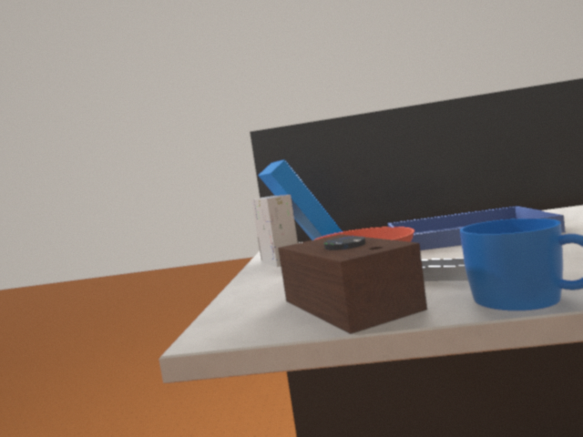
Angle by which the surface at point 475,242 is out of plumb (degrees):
0°
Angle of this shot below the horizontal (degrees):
5°
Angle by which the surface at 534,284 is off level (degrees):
84°
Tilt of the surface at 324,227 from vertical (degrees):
0°
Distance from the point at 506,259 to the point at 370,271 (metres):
0.132 meters
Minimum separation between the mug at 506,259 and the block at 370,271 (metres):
0.047 meters
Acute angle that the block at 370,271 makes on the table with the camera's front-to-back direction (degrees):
23°
